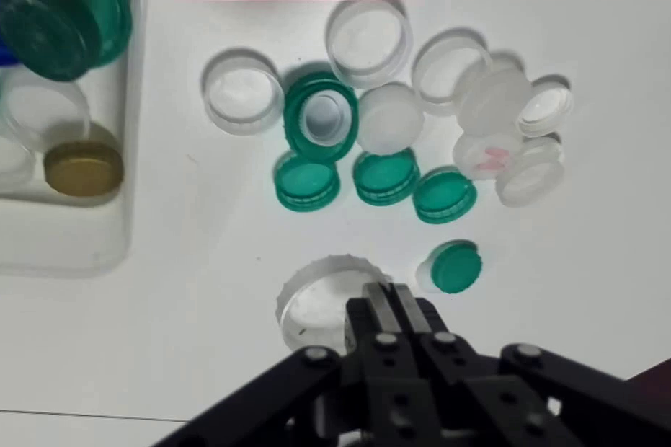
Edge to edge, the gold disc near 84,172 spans 38mm.
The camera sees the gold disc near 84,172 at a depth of 253mm.
